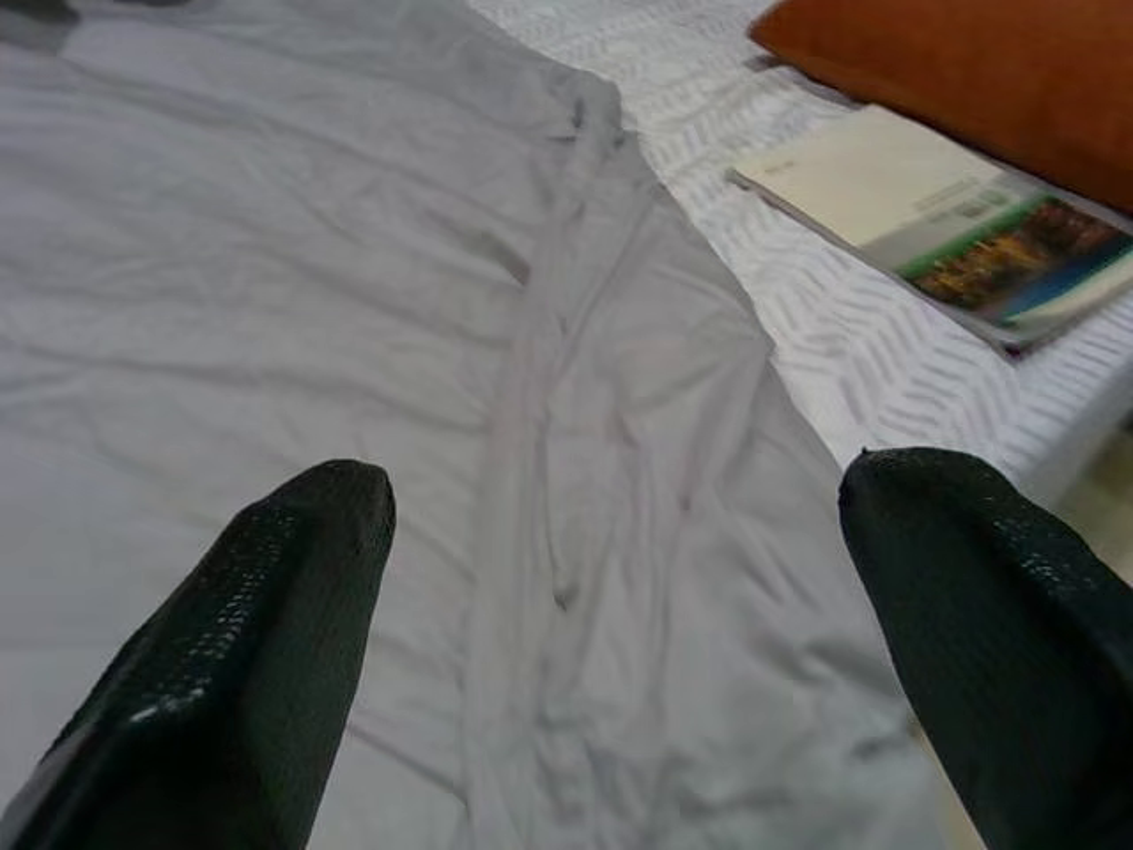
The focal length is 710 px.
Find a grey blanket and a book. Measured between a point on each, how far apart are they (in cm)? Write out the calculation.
Grey blanket: at (308, 231), depth ≈ 50.9 cm
Book: at (974, 234), depth ≈ 55.7 cm
Offset in the image plane ≈ 50.7 cm
Depth offset = 55.7 − 50.9 = 4.8 cm
Straight-line distance = √(offset in the image plane² + depth offset²) = √(50.7² + 4.8²) = 50.9 cm
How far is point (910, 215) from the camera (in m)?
0.574
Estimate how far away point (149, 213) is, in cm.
51.8
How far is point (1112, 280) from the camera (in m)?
0.523
